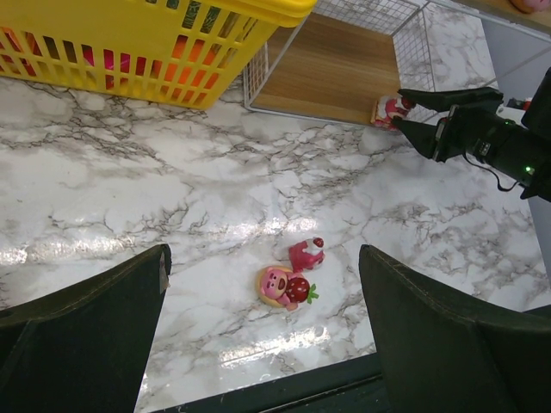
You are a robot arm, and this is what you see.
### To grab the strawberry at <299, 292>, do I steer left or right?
Right

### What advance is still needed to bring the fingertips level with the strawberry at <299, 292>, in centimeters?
10 cm

